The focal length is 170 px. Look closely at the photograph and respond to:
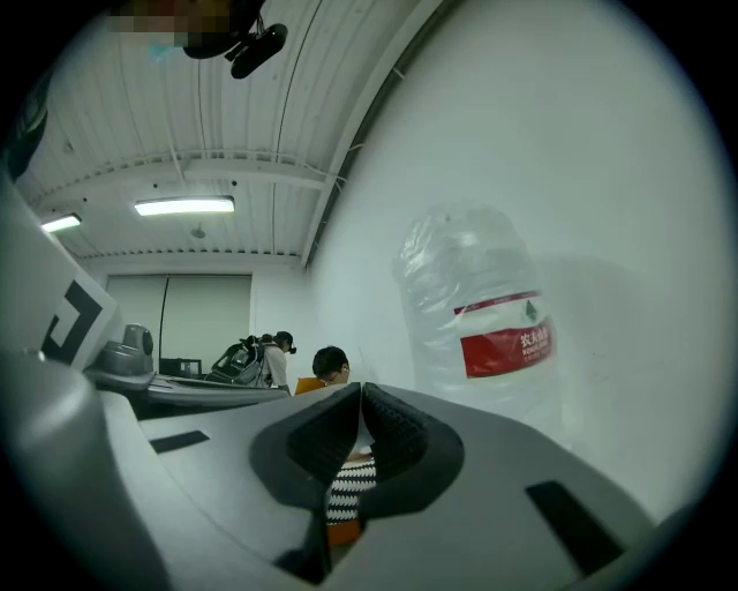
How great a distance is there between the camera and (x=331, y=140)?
1.241 metres

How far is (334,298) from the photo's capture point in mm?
1699

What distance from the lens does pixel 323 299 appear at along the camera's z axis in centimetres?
208.8

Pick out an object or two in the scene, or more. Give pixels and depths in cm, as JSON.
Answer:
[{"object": "bottle", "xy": [483, 330], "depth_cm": 20.1}]

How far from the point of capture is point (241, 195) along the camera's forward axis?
62.01 inches

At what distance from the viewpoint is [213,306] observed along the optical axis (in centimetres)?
235.0

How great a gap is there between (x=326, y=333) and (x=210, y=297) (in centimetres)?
228.2

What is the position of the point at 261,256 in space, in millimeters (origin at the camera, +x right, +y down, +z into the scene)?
(-1878, -709, 2750)

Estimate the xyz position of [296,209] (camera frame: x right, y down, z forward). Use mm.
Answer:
(-906, -1122, 2001)

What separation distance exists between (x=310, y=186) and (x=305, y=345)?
86.11 inches

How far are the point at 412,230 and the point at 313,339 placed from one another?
2641mm

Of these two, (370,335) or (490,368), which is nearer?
(490,368)

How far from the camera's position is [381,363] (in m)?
0.961

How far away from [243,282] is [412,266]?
128.64 inches

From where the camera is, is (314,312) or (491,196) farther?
(314,312)

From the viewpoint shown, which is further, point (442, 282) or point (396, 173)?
point (396, 173)

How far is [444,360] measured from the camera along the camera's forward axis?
0.784ft

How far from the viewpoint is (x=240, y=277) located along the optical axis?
2.667 m
